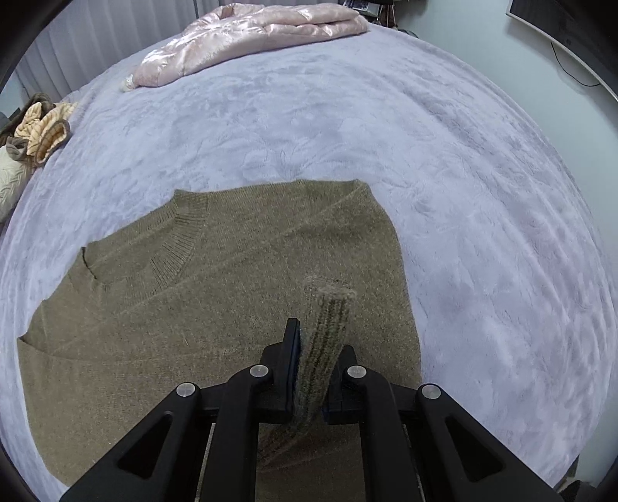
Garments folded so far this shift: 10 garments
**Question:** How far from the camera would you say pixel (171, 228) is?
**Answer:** 16.8 cm.

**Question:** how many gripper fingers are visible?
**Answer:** Two

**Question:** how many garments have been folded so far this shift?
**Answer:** 10 garments

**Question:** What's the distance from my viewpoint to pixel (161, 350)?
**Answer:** 12.8 cm.

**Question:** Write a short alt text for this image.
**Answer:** A black gripper pinches part of an olive knit sweater lying on a pale lavender bedspread.

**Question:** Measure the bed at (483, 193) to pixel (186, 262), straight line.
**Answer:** 27.6 cm.

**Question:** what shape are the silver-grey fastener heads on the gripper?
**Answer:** They're round.

